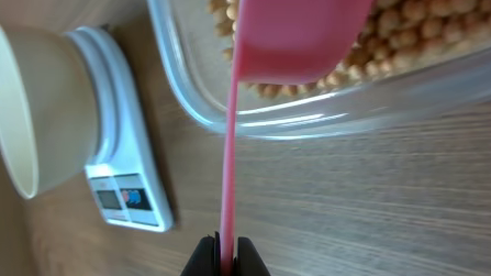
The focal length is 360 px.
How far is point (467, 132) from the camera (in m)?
0.14
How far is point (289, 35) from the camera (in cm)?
10.6
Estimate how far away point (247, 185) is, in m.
0.25
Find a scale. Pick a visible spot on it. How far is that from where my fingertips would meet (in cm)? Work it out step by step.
Where the fingertips would meet: at (226, 254), depth ≈ 9.5 cm
Scale: at (119, 168), depth ≈ 36.4 cm
Forward = object depth - fingertip depth = 36.4 - 9.5 = 26.9 cm
Right of the fingertips ≈ -11.0 cm
Down from the fingertips ≈ 1.1 cm
Distance = √(forward² + right² + down²) = √(26.9² + (-11.0)² + 1.1²) = 29.1 cm
